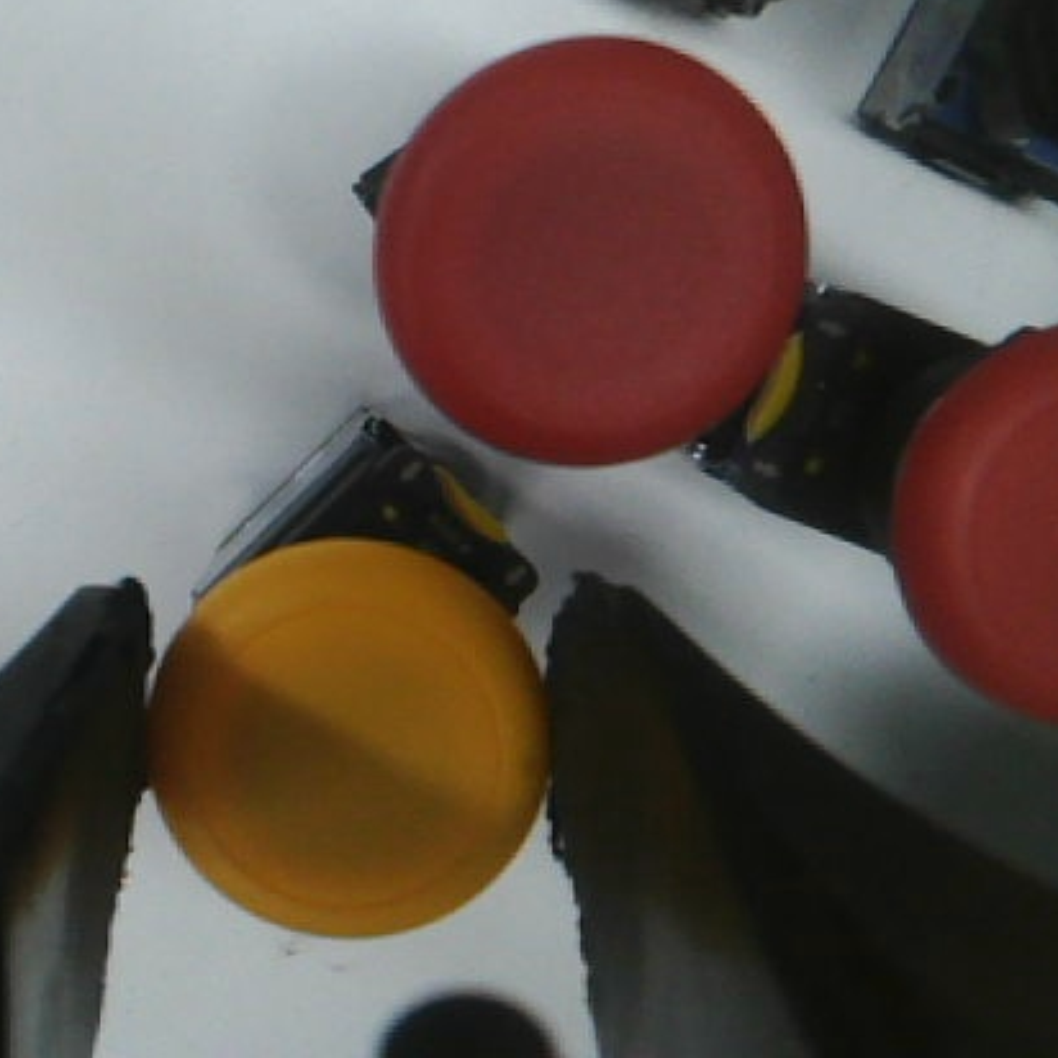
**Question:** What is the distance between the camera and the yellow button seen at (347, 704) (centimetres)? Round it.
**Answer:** Around 12 cm.

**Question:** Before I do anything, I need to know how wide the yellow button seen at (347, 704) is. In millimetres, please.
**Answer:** Around 37 mm.

